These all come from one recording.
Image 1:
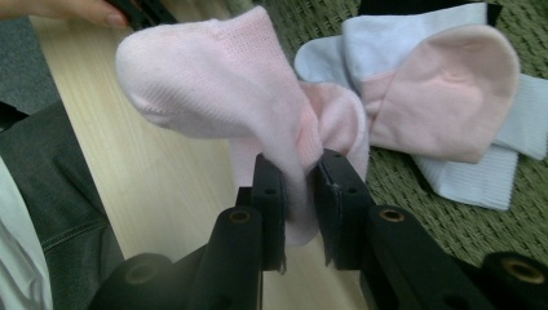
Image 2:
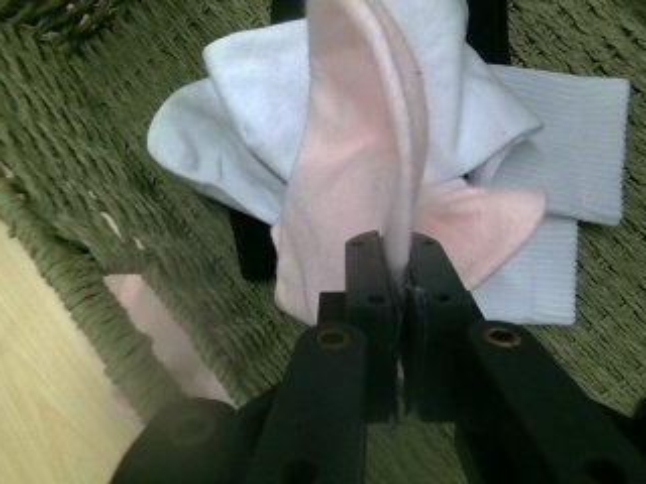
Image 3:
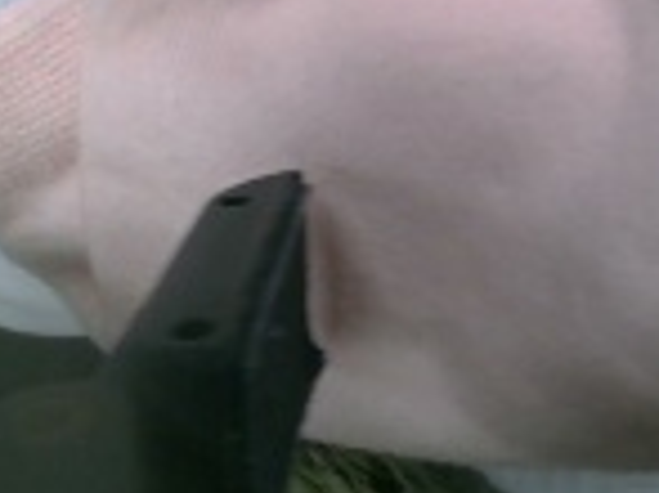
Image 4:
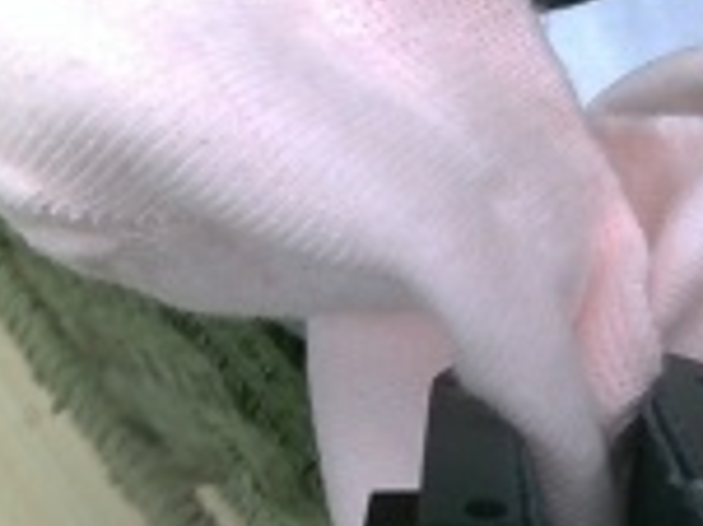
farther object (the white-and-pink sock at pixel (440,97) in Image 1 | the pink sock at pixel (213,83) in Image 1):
the white-and-pink sock
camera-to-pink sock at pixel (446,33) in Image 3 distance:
0.098m
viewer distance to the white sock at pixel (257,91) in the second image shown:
0.188m
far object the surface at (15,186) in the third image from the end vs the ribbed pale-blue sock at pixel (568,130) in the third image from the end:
the ribbed pale-blue sock at pixel (568,130) in the third image from the end
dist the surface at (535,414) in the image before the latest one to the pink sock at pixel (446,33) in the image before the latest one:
0.042m
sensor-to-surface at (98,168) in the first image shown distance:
0.288m
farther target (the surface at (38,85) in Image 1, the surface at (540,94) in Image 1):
the surface at (38,85) in Image 1
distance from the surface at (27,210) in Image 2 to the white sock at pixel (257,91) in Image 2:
0.098m
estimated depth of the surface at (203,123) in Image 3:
0.098m
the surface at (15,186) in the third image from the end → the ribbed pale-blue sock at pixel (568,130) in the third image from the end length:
0.215m
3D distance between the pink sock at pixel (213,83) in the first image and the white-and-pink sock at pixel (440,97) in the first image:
0.195m
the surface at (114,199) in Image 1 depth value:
0.283m
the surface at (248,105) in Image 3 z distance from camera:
0.094m
